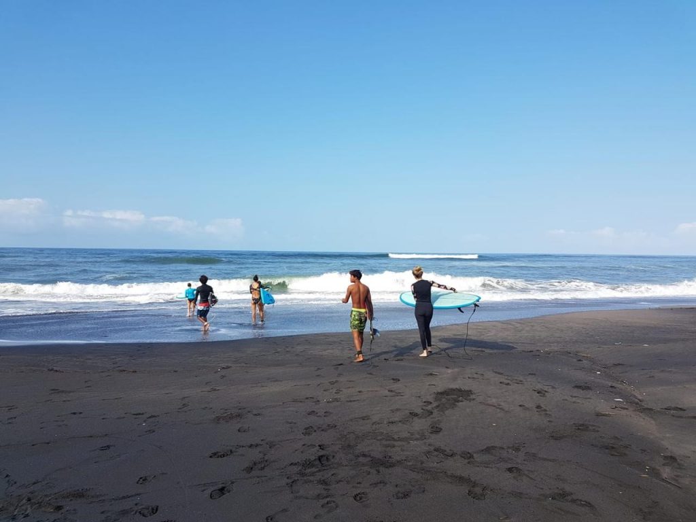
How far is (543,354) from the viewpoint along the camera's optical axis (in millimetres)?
9812

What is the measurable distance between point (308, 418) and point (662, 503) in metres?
3.69

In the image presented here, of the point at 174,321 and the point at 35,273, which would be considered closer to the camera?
the point at 174,321

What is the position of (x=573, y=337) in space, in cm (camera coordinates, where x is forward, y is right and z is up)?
(1225, 605, -205)

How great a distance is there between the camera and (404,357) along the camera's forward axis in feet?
31.6

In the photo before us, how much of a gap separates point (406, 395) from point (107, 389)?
188 inches

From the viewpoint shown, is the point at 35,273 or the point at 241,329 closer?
the point at 241,329

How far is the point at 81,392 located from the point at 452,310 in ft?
46.3

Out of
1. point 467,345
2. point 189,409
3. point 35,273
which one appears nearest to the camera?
point 189,409

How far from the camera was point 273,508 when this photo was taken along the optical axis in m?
3.70

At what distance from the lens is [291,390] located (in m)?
6.99

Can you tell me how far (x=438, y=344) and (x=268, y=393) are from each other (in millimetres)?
5428

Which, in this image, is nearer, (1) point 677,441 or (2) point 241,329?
(1) point 677,441

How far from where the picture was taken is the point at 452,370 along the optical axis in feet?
26.8

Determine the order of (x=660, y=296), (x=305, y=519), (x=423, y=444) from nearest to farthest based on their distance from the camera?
(x=305, y=519)
(x=423, y=444)
(x=660, y=296)

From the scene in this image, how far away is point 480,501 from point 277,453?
2.06 m

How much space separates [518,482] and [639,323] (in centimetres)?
1318

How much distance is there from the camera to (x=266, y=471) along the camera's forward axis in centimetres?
434

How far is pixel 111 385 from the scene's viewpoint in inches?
297

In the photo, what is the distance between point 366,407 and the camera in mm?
6164

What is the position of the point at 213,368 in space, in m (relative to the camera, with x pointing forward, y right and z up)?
(8.78, -2.58, -2.07)

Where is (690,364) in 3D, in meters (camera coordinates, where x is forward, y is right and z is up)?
(8.73, 6.56, -1.98)

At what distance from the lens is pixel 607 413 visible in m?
5.98
